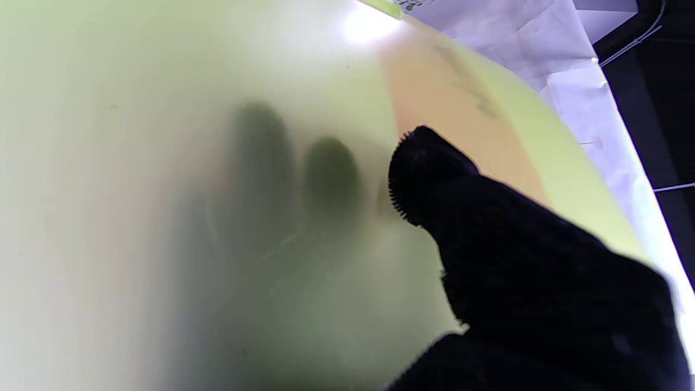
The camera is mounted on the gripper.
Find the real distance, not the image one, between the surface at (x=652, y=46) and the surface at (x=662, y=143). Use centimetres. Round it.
About 70 cm.
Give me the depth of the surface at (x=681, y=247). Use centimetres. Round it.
About 166 cm.
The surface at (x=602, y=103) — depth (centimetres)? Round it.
73 cm, roughly.
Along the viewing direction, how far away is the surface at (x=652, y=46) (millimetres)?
It's roughly 1928 mm from the lens.
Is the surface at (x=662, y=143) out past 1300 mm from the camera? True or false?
True
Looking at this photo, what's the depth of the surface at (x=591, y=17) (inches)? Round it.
Its depth is about 67 in.
